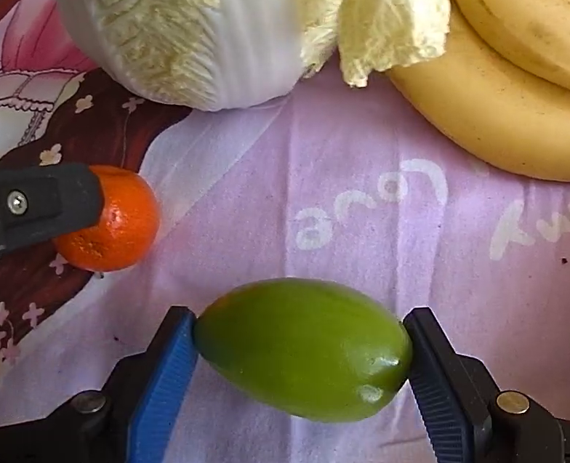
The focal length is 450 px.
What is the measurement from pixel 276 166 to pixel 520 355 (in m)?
0.107

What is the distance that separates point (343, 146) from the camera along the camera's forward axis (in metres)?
0.160

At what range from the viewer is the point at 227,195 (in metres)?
0.162

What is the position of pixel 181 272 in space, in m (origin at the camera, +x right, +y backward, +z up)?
(-0.036, -0.154, -0.015)

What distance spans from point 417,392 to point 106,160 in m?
0.150

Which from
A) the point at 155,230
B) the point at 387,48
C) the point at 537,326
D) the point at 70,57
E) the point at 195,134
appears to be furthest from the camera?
the point at 70,57

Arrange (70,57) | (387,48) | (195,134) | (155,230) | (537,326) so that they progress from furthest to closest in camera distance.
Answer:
(70,57) > (195,134) > (155,230) > (537,326) > (387,48)

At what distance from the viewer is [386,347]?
0.101 m

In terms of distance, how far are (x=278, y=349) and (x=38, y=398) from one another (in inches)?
4.24

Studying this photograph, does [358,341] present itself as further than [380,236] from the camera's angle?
No

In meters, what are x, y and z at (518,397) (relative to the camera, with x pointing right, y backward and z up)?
(0.047, -0.078, -0.035)

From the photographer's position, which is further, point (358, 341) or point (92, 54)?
point (92, 54)

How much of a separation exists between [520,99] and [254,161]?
9.8 centimetres

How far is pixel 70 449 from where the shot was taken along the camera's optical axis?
0.066 metres

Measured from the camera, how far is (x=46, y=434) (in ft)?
0.226

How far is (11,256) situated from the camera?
168mm

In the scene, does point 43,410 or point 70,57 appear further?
point 70,57

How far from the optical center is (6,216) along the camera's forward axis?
0.282ft

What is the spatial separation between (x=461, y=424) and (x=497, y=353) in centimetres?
6.3

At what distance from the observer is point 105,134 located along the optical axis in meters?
0.182

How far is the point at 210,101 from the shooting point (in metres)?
0.153

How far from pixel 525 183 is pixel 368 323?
0.092 meters

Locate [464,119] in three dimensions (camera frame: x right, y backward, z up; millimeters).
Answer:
(59, -135, 36)
